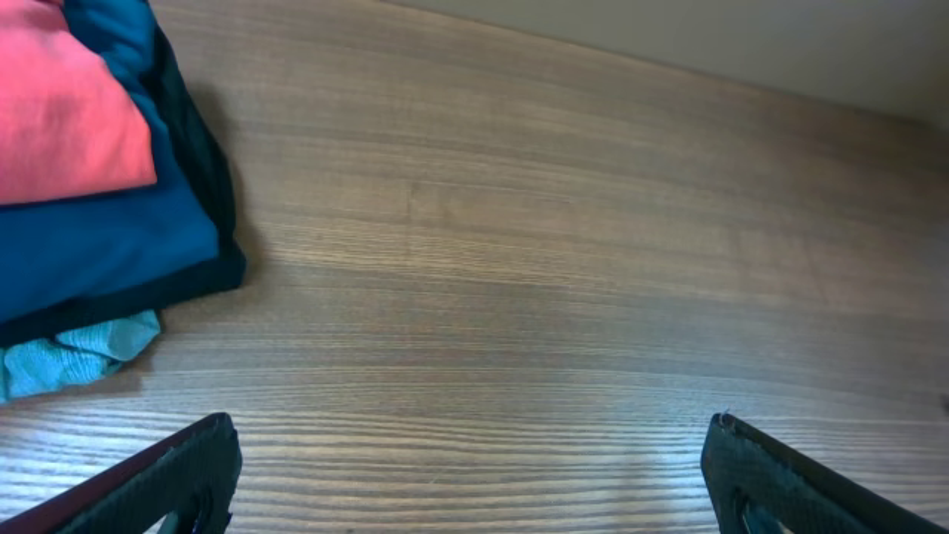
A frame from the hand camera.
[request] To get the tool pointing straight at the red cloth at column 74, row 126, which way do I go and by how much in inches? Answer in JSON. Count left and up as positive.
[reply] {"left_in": 7.9, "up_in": 1.2}
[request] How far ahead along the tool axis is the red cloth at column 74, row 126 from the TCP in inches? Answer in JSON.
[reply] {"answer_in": 6.8}
